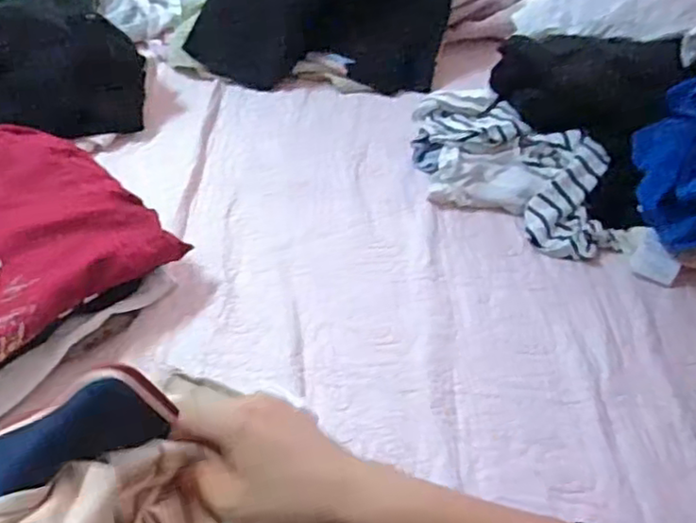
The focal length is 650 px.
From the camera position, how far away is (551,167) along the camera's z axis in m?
0.711

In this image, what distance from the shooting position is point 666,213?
63.1 cm

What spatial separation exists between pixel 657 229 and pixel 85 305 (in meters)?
0.525

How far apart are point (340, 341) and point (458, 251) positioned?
0.179m

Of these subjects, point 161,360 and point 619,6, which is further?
point 619,6

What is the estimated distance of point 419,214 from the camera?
2.309ft

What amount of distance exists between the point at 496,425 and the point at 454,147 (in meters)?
0.335

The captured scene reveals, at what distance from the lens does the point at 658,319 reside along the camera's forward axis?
2.015 ft

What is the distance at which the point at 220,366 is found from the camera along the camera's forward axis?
1.743ft

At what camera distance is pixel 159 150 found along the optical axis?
0.761 meters

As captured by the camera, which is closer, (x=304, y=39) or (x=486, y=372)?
(x=486, y=372)

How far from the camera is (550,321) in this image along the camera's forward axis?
602mm

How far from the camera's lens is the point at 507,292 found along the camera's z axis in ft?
2.054

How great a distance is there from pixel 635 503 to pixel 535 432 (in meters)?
0.080

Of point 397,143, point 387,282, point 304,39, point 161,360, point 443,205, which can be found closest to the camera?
point 161,360

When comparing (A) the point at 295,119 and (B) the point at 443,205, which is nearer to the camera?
(B) the point at 443,205

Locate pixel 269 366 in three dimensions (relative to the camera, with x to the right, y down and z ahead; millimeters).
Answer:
(-66, 87, 535)

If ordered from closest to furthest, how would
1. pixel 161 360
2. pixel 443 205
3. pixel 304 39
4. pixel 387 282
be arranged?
pixel 161 360 < pixel 387 282 < pixel 443 205 < pixel 304 39

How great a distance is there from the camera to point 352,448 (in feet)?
1.605

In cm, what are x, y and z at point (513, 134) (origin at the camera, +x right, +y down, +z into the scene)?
(17.8, -13.8, 73.0)

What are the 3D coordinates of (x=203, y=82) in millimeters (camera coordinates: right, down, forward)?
(-204, -250, 899)

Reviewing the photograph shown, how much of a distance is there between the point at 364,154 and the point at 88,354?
40.3 cm

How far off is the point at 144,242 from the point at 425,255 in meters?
0.271
